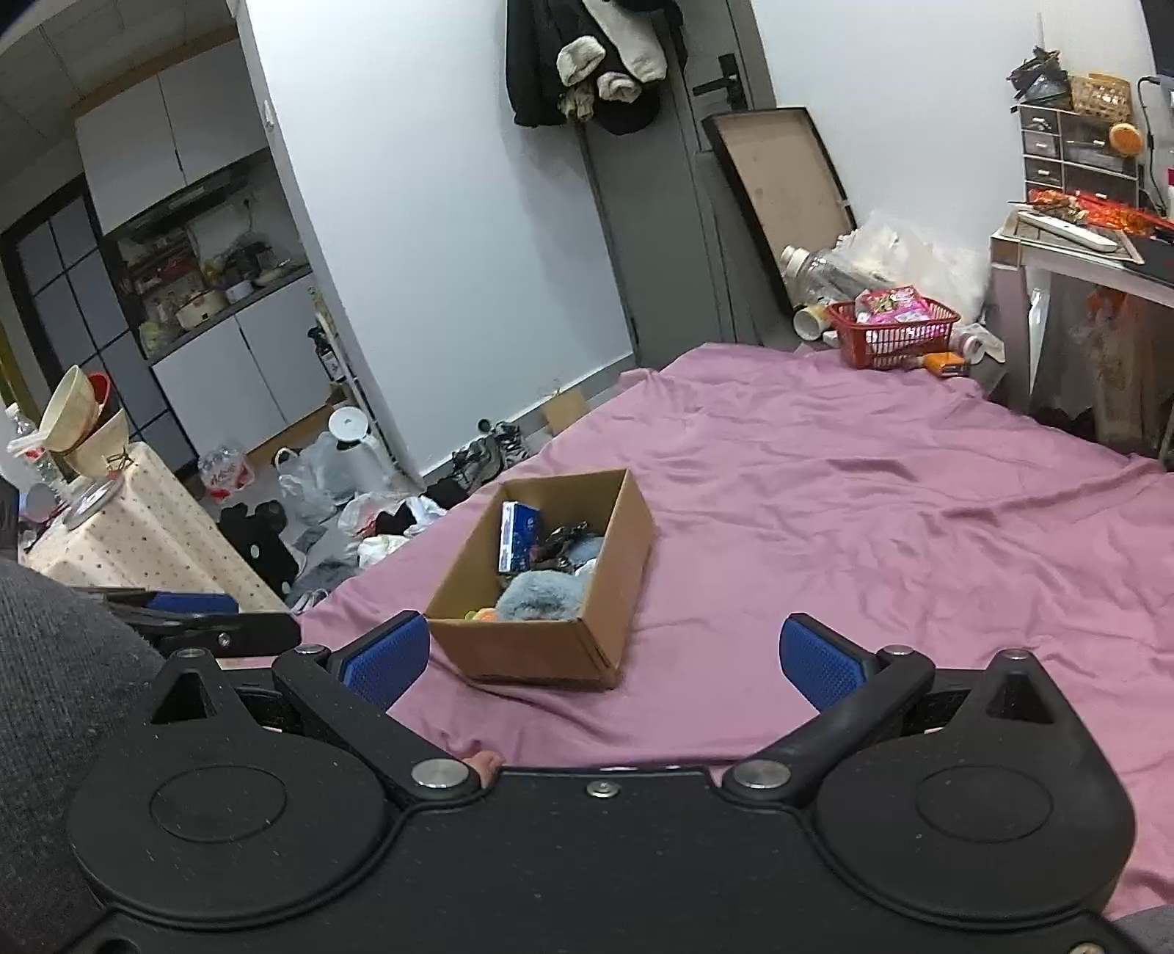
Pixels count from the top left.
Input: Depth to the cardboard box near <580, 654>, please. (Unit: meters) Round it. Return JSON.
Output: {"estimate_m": 0.42}
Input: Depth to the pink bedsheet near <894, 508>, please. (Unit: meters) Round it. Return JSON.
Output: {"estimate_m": 0.50}
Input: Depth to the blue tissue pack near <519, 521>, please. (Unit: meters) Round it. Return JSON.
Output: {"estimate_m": 0.57}
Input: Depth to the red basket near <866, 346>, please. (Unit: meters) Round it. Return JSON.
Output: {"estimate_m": 0.76}
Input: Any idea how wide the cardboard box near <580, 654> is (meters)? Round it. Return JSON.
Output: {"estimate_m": 0.18}
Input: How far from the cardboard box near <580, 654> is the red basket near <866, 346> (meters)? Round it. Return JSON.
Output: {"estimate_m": 0.64}
